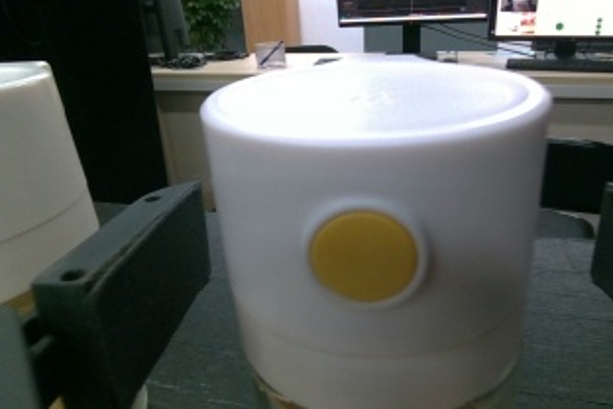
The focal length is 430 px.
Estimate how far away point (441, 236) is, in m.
0.055
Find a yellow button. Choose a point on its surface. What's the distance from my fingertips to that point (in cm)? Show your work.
Where the fingertips would meet: at (394, 196), depth: about 11.2 cm
Yellow button: at (364, 256), depth: about 5.5 cm
Forward = object depth - fingertip depth = 5.5 - 11.2 = -5.7 cm
Right of the fingertips: about -0.8 cm
Down from the fingertips: about 0.4 cm
Total distance = sqrt(forward^2 + right^2 + down^2) = sqrt((-5.7)^2 + (-0.8)^2 + 0.4^2) = 5.8 cm
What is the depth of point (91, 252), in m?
0.064
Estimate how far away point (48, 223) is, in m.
0.103
